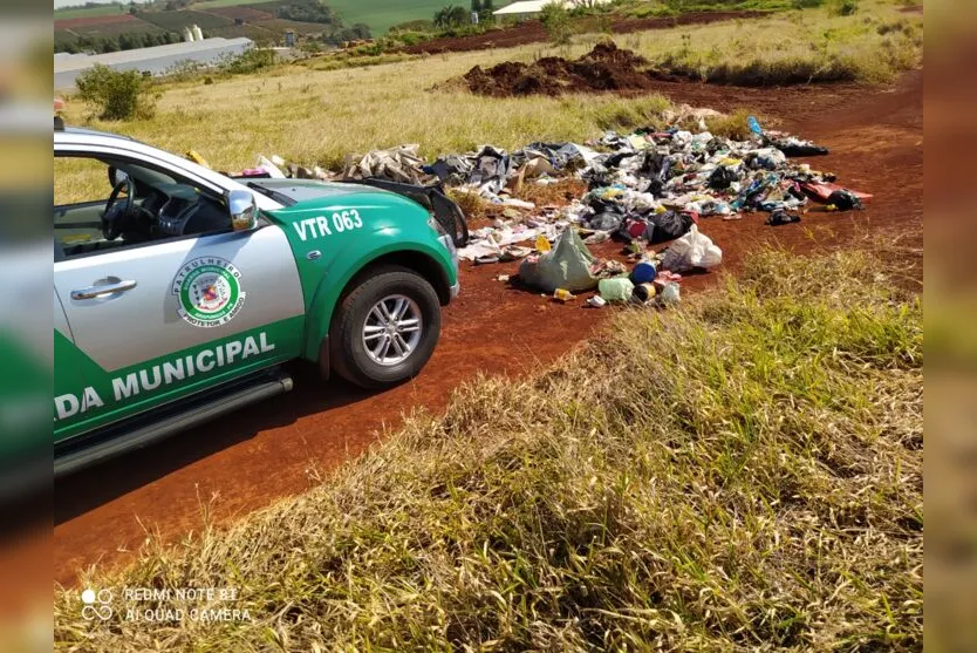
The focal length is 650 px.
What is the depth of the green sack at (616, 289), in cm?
587.7
